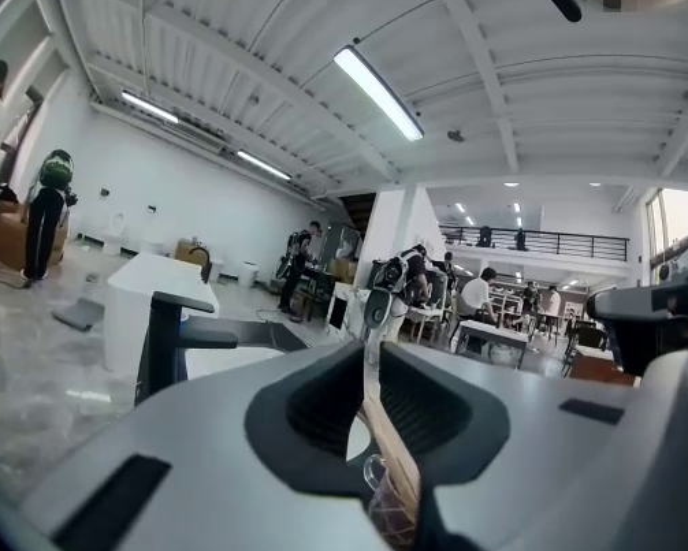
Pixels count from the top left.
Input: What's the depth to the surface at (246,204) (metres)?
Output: The surface at (246,204) sits about 4.2 m away.
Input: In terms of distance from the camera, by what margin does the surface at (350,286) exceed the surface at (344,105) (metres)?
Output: Around 1.0 m deeper.
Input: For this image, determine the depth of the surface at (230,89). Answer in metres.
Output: I'd say 2.0 m.
